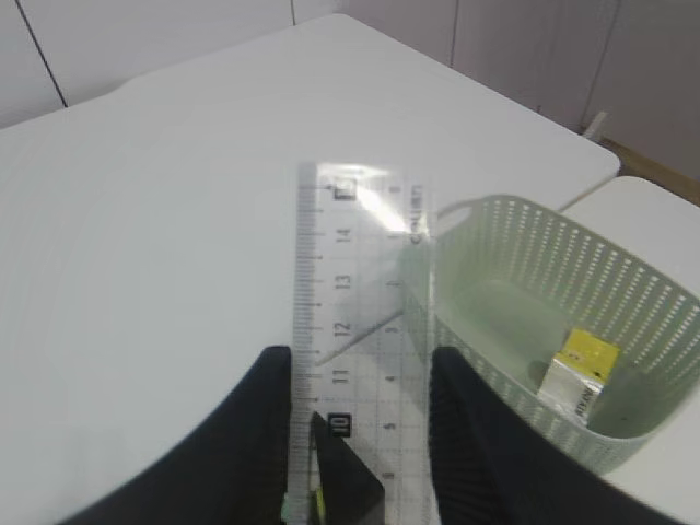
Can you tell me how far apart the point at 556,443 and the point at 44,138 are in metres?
0.706

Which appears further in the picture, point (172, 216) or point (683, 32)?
point (683, 32)

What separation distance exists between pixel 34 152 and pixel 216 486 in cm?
75.2

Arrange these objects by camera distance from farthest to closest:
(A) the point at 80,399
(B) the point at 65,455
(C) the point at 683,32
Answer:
1. (C) the point at 683,32
2. (A) the point at 80,399
3. (B) the point at 65,455

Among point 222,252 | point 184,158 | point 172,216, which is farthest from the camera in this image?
point 184,158

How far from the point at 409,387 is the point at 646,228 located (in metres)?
0.537

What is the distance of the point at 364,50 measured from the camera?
2.864ft

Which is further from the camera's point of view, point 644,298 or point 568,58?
point 568,58

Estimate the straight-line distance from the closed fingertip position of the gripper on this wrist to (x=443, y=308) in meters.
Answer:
0.380

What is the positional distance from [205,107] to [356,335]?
710 millimetres

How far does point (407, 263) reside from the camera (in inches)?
4.72

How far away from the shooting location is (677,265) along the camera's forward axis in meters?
0.528

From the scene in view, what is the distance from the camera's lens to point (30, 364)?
467mm

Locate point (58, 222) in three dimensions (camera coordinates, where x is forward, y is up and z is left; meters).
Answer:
(0.598, 0.024, 0.322)

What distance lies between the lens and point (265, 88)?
79.7cm

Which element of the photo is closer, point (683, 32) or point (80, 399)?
point (80, 399)

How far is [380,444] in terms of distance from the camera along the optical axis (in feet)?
0.380

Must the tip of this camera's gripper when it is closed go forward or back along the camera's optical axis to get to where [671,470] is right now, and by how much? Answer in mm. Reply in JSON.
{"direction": "forward", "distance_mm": 264}

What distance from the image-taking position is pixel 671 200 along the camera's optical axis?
1.946 ft

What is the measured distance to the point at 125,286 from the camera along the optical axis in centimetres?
52.8

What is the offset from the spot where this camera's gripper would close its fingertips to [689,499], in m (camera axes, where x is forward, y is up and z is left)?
(0.249, -0.143, -0.230)

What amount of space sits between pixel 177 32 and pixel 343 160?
37.9cm

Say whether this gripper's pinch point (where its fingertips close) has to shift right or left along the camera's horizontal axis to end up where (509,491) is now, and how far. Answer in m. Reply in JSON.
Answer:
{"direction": "right", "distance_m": 0.018}

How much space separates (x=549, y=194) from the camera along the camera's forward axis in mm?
608

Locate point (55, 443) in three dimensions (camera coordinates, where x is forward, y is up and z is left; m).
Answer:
(0.416, -0.153, 0.227)

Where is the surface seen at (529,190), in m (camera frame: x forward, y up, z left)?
(0.612, 0.060, -0.203)

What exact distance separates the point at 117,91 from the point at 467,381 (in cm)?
83.3
